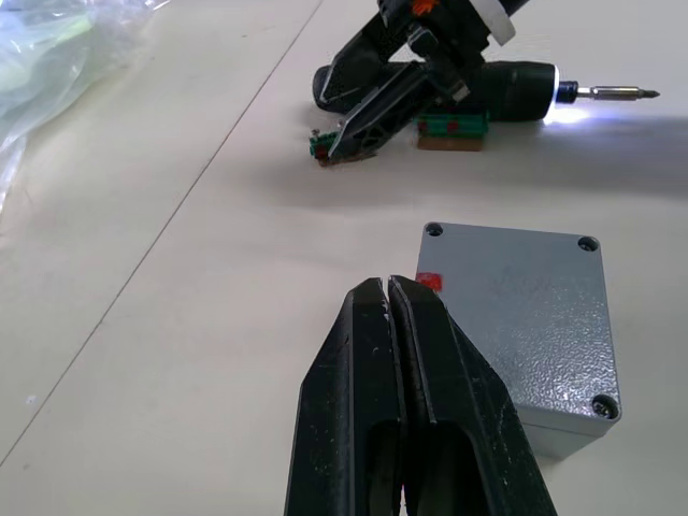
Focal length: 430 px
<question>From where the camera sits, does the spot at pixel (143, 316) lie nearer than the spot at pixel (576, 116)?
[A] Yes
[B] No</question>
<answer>[A] Yes</answer>
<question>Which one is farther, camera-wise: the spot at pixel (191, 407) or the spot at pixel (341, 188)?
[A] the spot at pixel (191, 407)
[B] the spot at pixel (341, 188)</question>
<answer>[B] the spot at pixel (341, 188)</answer>
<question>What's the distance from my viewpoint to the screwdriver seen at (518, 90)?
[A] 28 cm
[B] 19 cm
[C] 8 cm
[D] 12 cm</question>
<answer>[A] 28 cm</answer>
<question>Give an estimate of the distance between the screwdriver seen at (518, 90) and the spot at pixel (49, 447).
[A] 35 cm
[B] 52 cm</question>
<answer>[A] 35 cm</answer>
